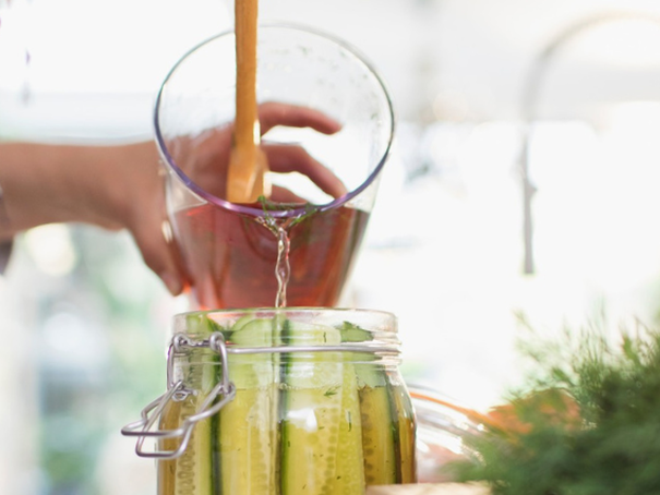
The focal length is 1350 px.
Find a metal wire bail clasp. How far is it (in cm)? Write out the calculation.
Position in the image: (179, 396)
Opposite edges: (144, 456), (223, 337)
Size in the image = sqrt((223 - 144)^2 + (456 - 337)^2) = 143 px
True size: about 5.8 cm
Depth = focal length * true size / size in the image = 1350 * 5.8 / 143 = 54.8 cm
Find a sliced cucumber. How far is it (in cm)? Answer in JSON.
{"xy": [249, 441], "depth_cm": 54.2}
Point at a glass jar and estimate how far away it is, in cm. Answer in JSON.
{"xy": [280, 431], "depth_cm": 54.4}
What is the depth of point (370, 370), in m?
0.572
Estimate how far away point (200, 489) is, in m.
0.550
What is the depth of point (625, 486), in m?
0.458
